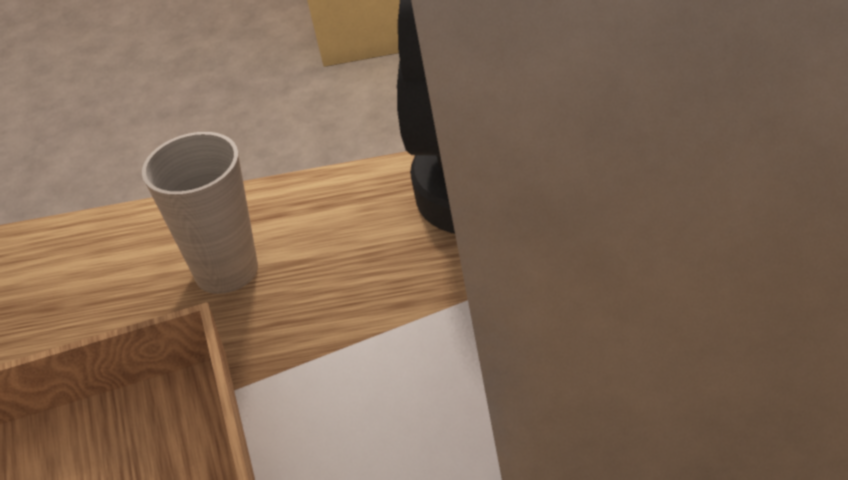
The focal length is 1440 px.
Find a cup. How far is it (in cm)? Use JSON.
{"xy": [206, 210], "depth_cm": 107.7}
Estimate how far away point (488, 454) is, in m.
0.978
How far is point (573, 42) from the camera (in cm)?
63.9
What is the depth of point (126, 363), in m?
1.065
